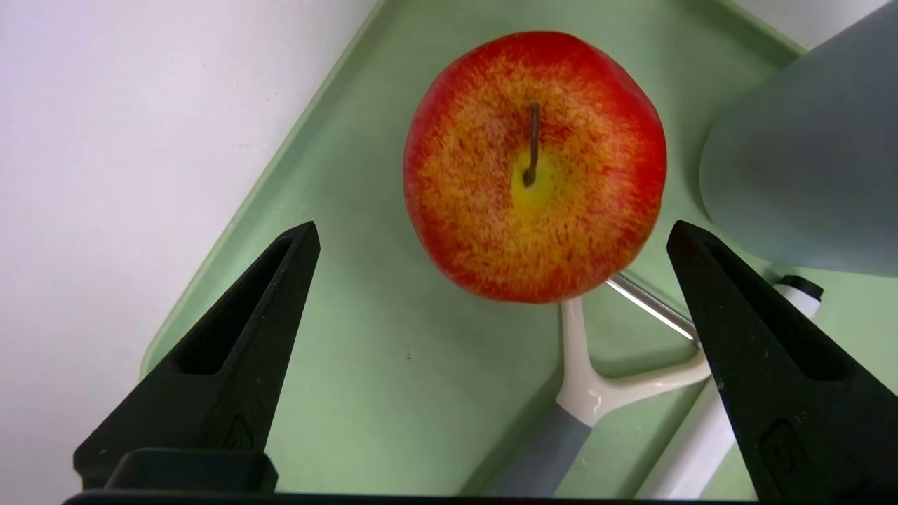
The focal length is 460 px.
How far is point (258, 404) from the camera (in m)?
0.083
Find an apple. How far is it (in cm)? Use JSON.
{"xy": [534, 163], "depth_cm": 11.8}
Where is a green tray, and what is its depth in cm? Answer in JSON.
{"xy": [422, 381], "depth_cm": 19.0}
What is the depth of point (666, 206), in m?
0.183
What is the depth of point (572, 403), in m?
0.176
